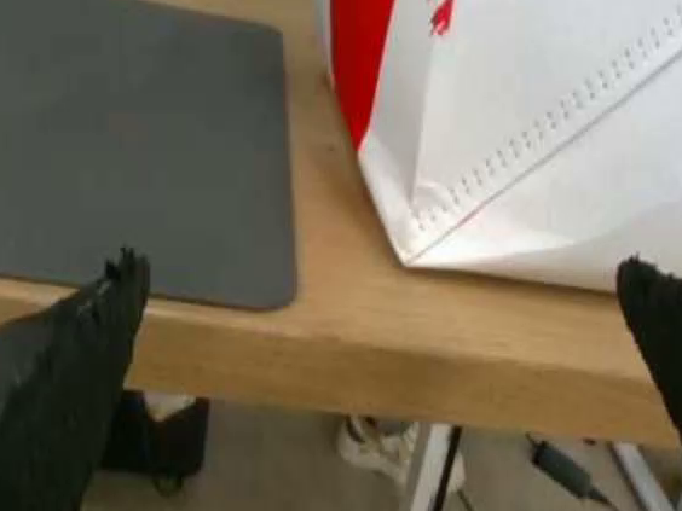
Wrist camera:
Roughly how far is pixel x=224, y=419 from the bag seen at x=607, y=62 in the actual scene? [meters] Roughly is fine. Answer in JSON.
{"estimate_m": 1.21}
What's the spatial distance between pixel x=307, y=178 and pixel x=670, y=340? [meters] Roughly is fine. Answer in JSON.
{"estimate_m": 0.19}
Pixel x=670, y=340 vs the bag seen at x=607, y=62: is the first one farther from the camera? Answer in JSON.
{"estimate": false}
How far is pixel x=307, y=178 from me, looking through this camera? [meters] Roughly is fine. Answer in JSON.
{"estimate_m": 0.28}
Determine whether pixel x=238, y=155 is located at a distance greater than 0.13 metres from the camera. Answer in JSON.
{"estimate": true}
Let me know the depth of pixel x=131, y=319. [meters] Roughly is fine. Answer in JSON.
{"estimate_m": 0.12}
Pixel x=224, y=419 further away than pixel x=402, y=126? Answer in JSON.
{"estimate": true}
Need depth of pixel x=213, y=152 from the camera. [meters] Roughly is fine. Answer in JSON.
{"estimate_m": 0.28}
